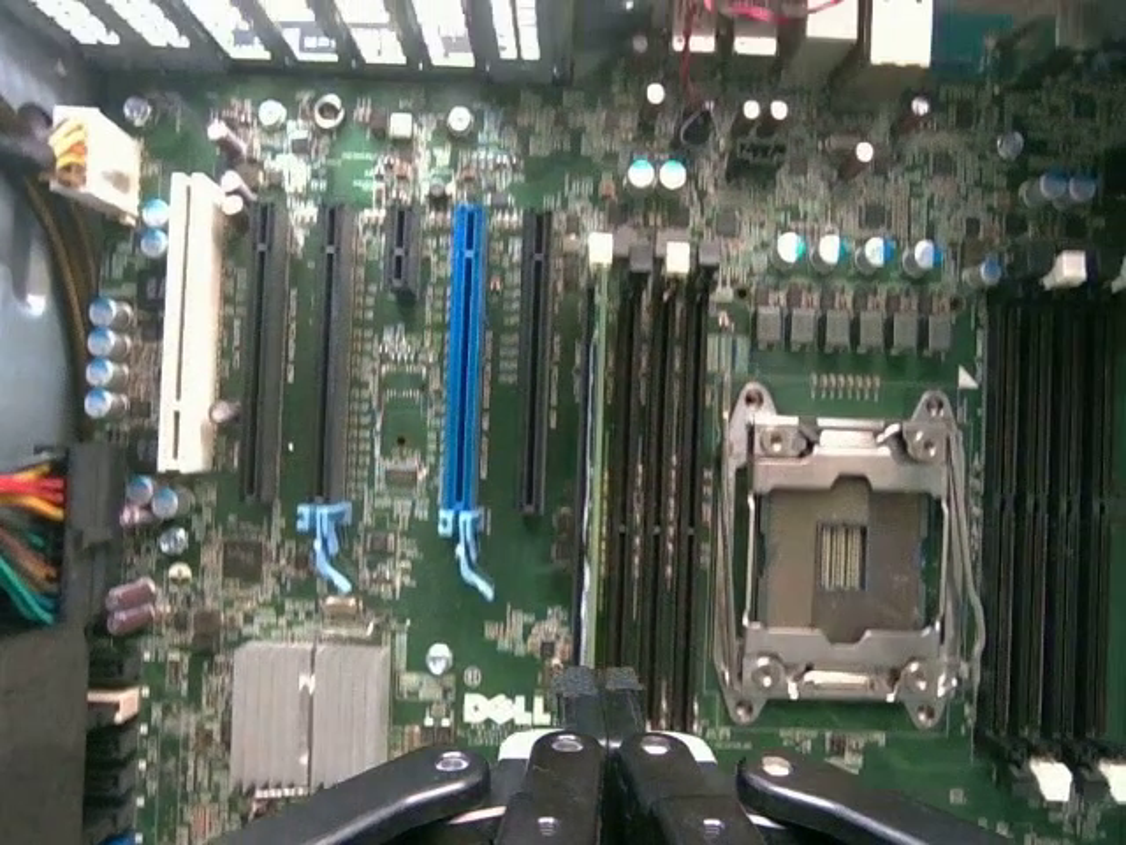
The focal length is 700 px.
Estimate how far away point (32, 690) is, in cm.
17.0
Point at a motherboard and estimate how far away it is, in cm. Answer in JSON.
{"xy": [655, 368], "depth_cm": 21.4}
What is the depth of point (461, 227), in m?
0.21
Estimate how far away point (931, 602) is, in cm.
21.3
